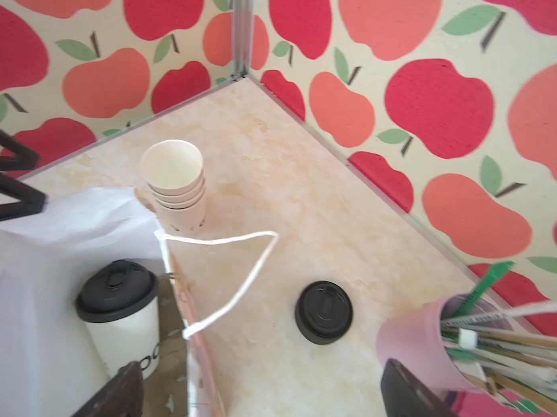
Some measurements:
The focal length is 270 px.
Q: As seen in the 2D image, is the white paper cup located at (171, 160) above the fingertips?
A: Yes.
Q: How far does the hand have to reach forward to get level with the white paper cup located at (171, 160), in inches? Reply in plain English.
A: Along where the gripper points, the separation between its tips and the white paper cup located at (171, 160) is 13.8 in.
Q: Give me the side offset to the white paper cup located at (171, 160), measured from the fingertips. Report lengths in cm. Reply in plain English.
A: Lining my fingers up with the white paper cup located at (171, 160) takes a sideways move of 14.0 cm left.
